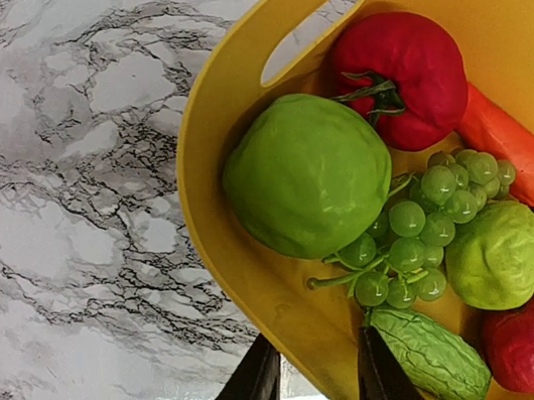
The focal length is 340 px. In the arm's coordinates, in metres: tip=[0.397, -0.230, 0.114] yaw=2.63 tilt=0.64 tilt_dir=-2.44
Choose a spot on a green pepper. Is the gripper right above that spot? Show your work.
Green pepper: at (305, 180)
Going straight down, the gripper lands at: (281, 291)
Gap right in the picture ≈ 0.004 m
Gap up in the picture ≈ 0.053 m
Picture right, in the arm's axes = (cos(yaw), sin(yaw)) = (cos(2.63), sin(2.63)) = (-0.872, 0.490)
Picture up, in the arm's axes = (-sin(yaw), cos(yaw)) = (-0.490, -0.872)
Move = gap right × picture right + gap up × picture up = 0.004 × (-0.872, 0.490) + 0.053 × (-0.490, -0.872) = (-0.029, -0.044) m
New position = tip + move = (0.397, -0.230) + (-0.029, -0.044) = (0.368, -0.274) m
Distance to move = √((-0.029)² + (-0.044)²) = 0.053 m
Lined up (within 0.02 m)? 0.053 ≥ 0.02, so no
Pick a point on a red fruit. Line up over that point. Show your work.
Red fruit: at (532, 340)
Going straight down, the gripper lands at: (281, 291)
Gap right in the picture ≈ 0.146 m
Gap up in the picture ≈ -0.045 m
Picture right, in the arm's axes = (cos(yaw), sin(yaw)) = (cos(2.63), sin(2.63)) = (-0.872, 0.490)
Picture up, in the arm's axes = (-sin(yaw), cos(yaw)) = (-0.490, -0.872)
Move = gap right × picture right + gap up × picture up = 0.146 × (-0.872, 0.490) + (-0.045) × (-0.490, -0.872) = (-0.105, 0.111) m
New position = tip + move = (0.397, -0.230) + (-0.105, 0.111) = (0.292, -0.119) m
Distance to move = √((-0.105)² + 0.111²) = 0.153 m
Lined up already (within 0.02 m)? 0.153 ≥ 0.02, so no
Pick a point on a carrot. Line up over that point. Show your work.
Carrot: at (487, 128)
Going straight down, the gripper lands at: (281, 291)
Gap right in the picture ≈ 0.131 m
Gap up in the picture ≈ 0.091 m
Picture right, in the arm's axes = (cos(yaw), sin(yaw)) = (cos(2.63), sin(2.63)) = (-0.872, 0.490)
Picture up, in the arm's axes = (-sin(yaw), cos(yaw)) = (-0.490, -0.872)
Move = gap right × picture right + gap up × picture up = 0.131 × (-0.872, 0.490) + 0.091 × (-0.490, -0.872) = (-0.159, -0.015) m
New position = tip + move = (0.397, -0.230) + (-0.159, -0.015) = (0.238, -0.245) m
Distance to move = √((-0.159)² + (-0.015)²) = 0.160 m
Lined up already (within 0.02 m)? 0.160 ≥ 0.02, so no
